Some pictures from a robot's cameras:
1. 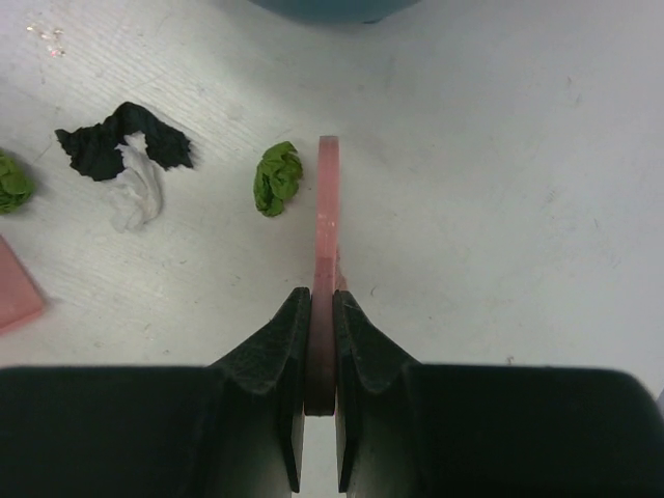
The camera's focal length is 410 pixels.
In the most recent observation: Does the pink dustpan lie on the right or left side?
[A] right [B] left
[B] left
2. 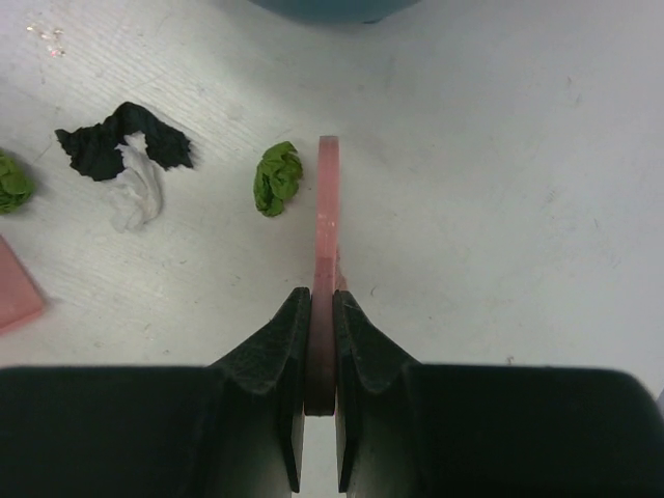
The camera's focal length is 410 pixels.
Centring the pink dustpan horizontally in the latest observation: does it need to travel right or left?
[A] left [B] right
[B] right
